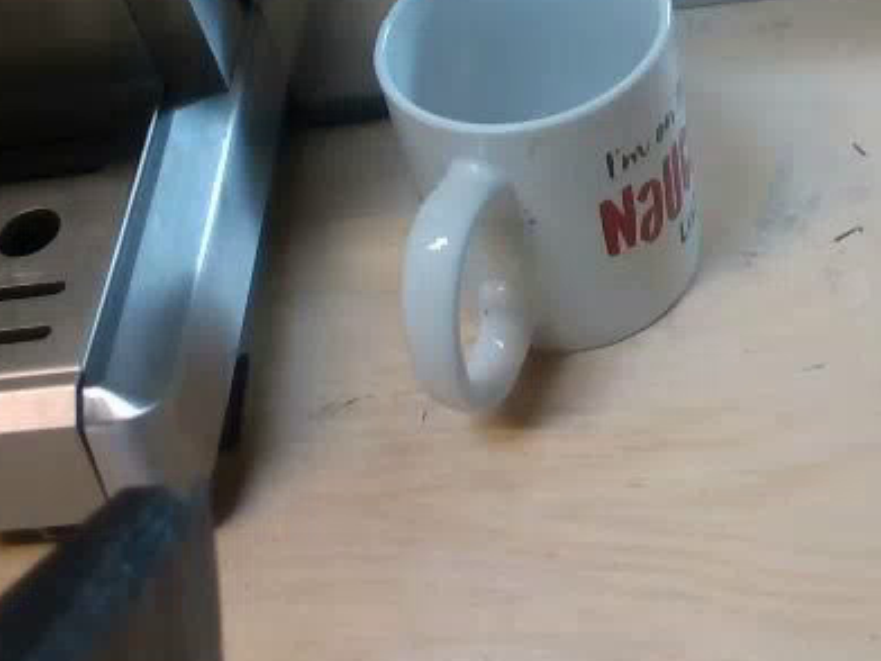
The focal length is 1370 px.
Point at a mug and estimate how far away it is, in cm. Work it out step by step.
Location: (529, 73)
Edges: (416, 183), (688, 152)
Size in the image = √((688 - 416)² + (183 - 152)²) = 274 px
Physical size ≈ 7.6 cm
Depth = focal length · physical size / size in the image = 1370 · 7.6 / 274 = 38.0 cm
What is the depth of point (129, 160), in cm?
42.0
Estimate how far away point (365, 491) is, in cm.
39.1
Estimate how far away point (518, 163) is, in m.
0.35
